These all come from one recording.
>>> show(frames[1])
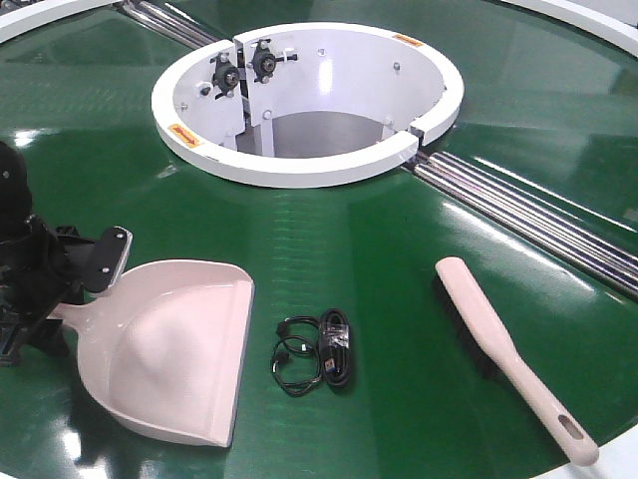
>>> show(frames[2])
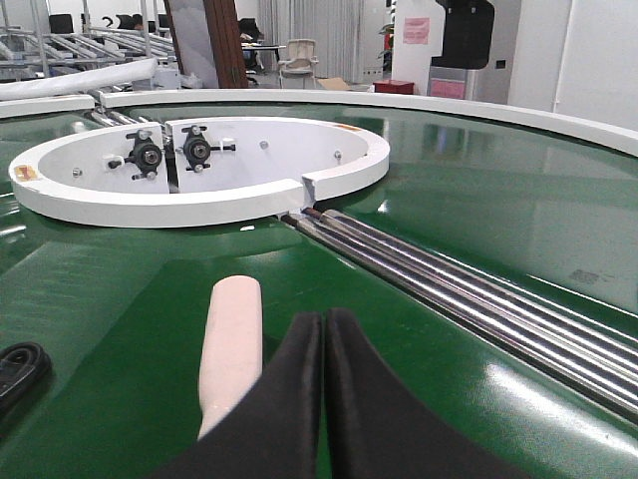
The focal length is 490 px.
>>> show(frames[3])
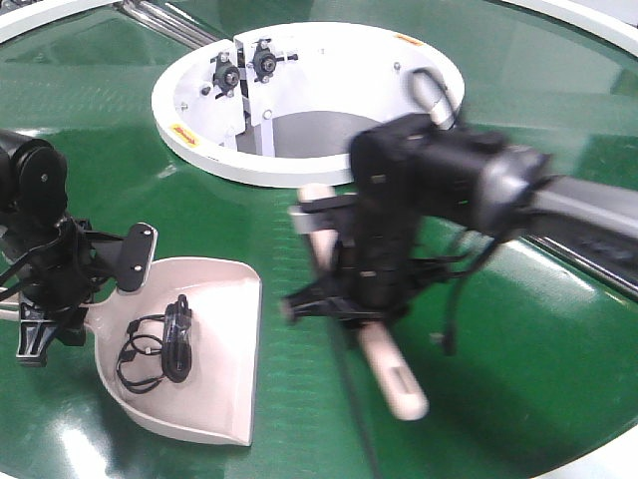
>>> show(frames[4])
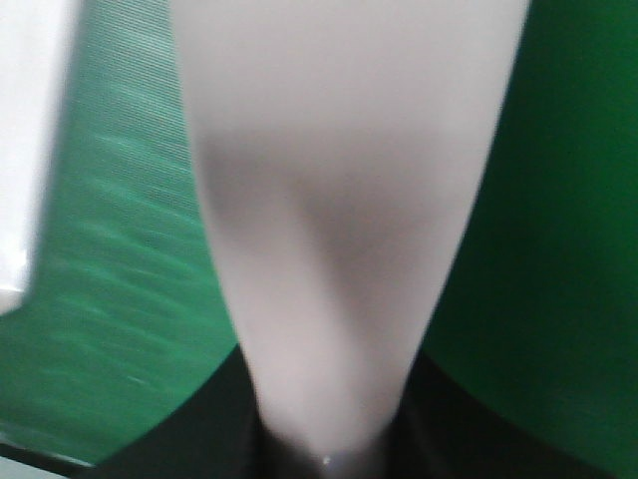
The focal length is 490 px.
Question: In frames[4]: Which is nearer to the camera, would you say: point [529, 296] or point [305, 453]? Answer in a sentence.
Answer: Comparing how far point [529, 296] and point [305, 453] are from the camera, the nearer is point [305, 453].

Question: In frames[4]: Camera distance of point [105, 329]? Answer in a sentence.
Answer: In camera coordinates, point [105, 329] has a depth of 23.3 cm.

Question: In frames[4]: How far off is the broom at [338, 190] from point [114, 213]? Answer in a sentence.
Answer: distance from point [114, 213] to the broom at [338, 190] is roughly 17.4 cm

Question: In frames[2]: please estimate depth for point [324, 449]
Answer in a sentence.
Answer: Along the camera's viewing axis, point [324, 449] is 30.6 cm out.

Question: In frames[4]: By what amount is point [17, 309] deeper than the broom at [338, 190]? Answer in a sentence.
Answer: The depth of point [17, 309] exceeds that of the broom at [338, 190] by 15.2 cm.

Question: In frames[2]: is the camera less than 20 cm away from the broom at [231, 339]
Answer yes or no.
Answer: No

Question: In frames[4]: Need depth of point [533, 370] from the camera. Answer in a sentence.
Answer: The scene depth at point [533, 370] is 24.1 cm.

